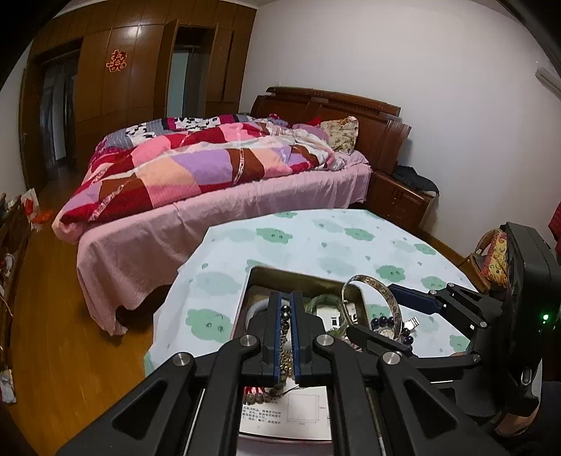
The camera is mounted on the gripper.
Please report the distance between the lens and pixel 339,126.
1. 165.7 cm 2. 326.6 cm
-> 1
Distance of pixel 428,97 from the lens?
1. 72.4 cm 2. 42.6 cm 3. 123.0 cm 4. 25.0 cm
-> 3
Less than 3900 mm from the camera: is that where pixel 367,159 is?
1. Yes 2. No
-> 1
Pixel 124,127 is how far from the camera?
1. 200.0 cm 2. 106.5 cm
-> 1
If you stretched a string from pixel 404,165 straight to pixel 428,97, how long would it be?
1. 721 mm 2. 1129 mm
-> 1
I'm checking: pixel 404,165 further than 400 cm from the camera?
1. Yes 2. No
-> 2
